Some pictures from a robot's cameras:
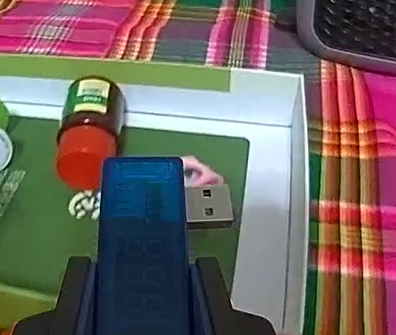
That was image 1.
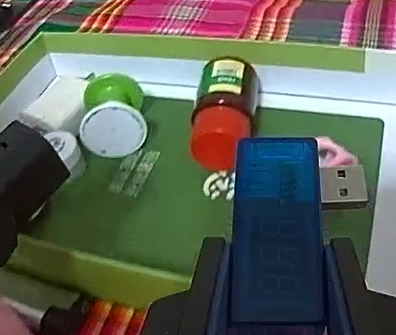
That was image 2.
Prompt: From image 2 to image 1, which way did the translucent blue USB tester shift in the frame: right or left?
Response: Left.

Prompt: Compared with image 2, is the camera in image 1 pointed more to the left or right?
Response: Right.

